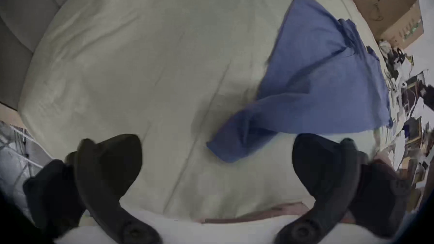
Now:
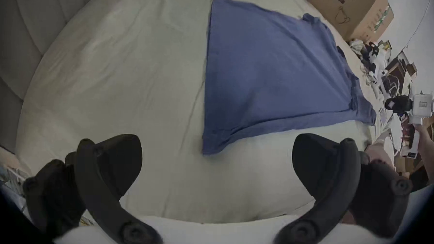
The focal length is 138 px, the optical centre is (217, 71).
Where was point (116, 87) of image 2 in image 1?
[139, 32]
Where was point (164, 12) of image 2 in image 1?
out of view
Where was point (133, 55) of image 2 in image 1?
[163, 1]
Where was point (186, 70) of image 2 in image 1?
[224, 23]
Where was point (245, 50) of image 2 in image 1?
[286, 16]
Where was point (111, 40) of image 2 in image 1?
out of view
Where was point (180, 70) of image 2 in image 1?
[217, 21]
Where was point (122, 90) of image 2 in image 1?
[145, 37]
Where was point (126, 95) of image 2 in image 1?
[150, 42]
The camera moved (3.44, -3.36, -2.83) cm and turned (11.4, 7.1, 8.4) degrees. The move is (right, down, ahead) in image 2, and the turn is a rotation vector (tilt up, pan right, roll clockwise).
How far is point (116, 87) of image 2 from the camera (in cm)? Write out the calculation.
Same point in image 1: (139, 32)
Lens distortion: too large to triangulate
Estimated depth ≈ 21.5 cm
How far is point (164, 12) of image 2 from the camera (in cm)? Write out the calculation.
Same point in image 1: out of view, so can't triangulate
Estimated depth ≈ 37.1 cm
